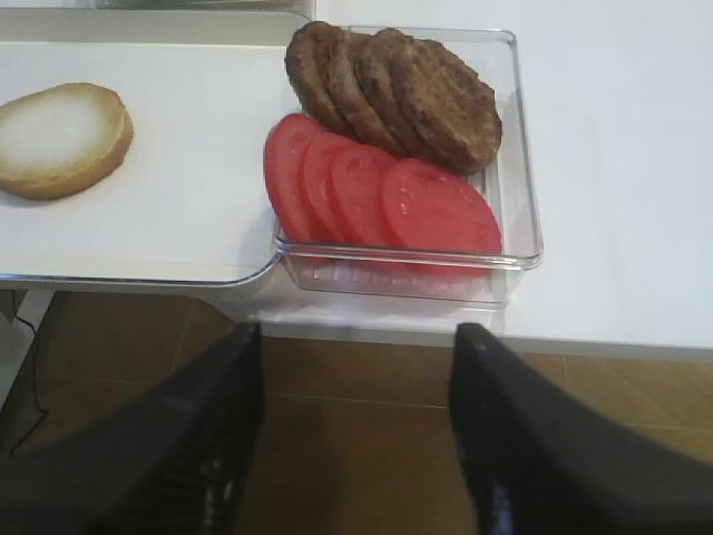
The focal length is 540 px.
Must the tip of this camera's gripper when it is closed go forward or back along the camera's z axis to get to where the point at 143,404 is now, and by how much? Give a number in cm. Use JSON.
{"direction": "back", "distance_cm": 4.0}

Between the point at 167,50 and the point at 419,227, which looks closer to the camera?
the point at 419,227

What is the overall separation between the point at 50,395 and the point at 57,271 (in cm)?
100.8

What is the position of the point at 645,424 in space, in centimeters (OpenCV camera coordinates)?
(57.0, 34.6, 109.4)

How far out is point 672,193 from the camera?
1.146 ft

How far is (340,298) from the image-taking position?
0.306 m

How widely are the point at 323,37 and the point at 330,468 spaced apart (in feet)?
3.013

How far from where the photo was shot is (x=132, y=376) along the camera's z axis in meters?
1.178

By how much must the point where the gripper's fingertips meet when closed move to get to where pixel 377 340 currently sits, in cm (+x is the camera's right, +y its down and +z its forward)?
(1.0, 2.6, 18.4)

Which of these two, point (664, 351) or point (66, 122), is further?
point (66, 122)

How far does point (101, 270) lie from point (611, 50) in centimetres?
40.7

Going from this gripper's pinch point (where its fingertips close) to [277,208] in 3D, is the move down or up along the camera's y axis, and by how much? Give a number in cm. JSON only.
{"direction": "up", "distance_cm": 4.6}

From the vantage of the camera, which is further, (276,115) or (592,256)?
(276,115)

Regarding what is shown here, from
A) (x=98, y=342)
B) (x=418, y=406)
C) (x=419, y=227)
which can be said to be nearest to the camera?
(x=419, y=227)

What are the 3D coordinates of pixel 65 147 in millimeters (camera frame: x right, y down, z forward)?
(-189, -66, 352)

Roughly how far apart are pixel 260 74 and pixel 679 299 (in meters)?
0.324

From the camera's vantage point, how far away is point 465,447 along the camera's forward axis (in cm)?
11.0

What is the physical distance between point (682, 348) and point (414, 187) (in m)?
0.165

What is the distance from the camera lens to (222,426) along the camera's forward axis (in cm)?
9.1

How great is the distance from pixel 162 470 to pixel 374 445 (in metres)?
1.089

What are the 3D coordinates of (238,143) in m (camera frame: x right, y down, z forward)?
(-0.084, -0.075, 0.378)

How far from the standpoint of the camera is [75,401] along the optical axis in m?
1.146

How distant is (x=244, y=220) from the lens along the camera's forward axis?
338mm

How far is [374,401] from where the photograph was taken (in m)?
1.140

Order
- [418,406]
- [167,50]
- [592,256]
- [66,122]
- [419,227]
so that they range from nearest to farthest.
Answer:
1. [419,227]
2. [592,256]
3. [66,122]
4. [167,50]
5. [418,406]

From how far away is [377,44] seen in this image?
33.2 cm

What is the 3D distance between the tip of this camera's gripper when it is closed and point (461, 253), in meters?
0.152
